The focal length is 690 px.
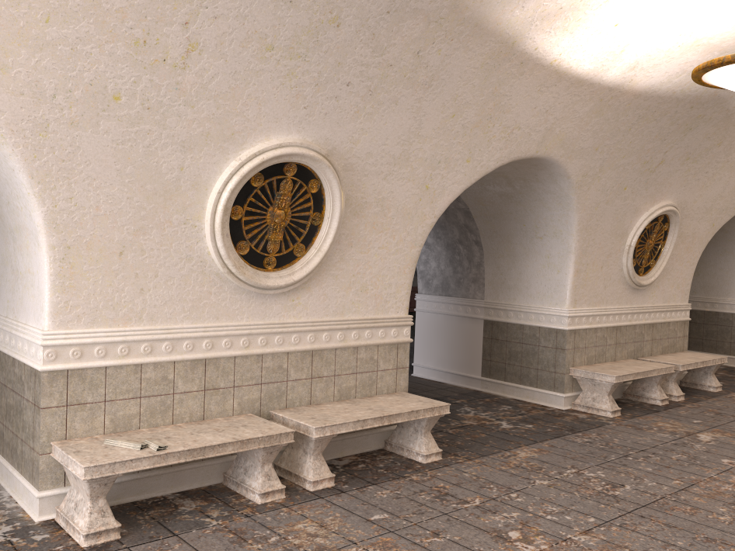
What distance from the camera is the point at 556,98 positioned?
251 inches

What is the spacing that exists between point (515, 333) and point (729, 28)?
14.1 ft

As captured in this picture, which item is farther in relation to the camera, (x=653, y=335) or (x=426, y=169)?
(x=653, y=335)

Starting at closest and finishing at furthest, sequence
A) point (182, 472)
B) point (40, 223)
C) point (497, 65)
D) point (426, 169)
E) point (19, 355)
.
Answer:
point (40, 223)
point (19, 355)
point (182, 472)
point (497, 65)
point (426, 169)

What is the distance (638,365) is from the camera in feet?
29.1

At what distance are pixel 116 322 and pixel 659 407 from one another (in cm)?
690

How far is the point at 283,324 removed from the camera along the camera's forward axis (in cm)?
562

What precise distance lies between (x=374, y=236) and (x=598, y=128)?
280 centimetres

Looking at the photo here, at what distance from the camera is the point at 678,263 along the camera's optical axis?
10.1m

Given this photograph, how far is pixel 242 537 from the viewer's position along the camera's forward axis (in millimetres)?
4316

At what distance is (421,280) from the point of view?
10226 millimetres

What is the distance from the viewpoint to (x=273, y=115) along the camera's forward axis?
4.91 m

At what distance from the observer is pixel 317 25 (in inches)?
179

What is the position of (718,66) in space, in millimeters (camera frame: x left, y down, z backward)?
(-2489, -1486, -4897)

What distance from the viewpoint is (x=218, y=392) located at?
5262 mm

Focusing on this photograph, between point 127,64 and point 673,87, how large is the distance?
542cm

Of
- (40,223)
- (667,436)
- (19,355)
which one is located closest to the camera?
(40,223)

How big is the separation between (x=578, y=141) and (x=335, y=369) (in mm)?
3477

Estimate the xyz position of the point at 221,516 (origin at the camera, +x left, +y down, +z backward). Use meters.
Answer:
(0.99, 1.62, -4.64)

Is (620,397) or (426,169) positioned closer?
(426,169)

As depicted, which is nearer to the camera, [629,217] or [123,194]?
[123,194]

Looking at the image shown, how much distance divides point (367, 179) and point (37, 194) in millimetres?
2585

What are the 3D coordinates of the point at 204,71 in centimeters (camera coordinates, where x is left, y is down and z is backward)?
(104, -131, -441)
